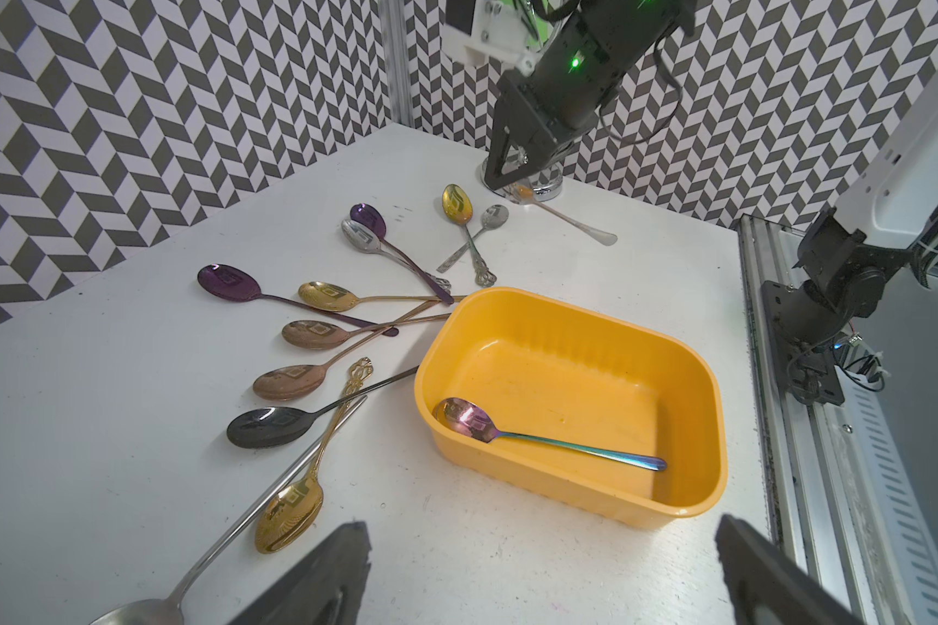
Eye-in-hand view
<question>Is the storage box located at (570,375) sitting left or right of the fingertips? Reply in plain English.</question>
<answer>The lateral correction needed for the storage box is to the right.</answer>
<question>The black spoon located at (272,426), left of the hand or right of it? Reply in plain English.</question>
<answer>To grasp the black spoon located at (272,426), the jaws have to slide left.</answer>
<question>from the fingertips, is the gold spoon located at (290,514) under 100 mm away</question>
<answer>No.</answer>
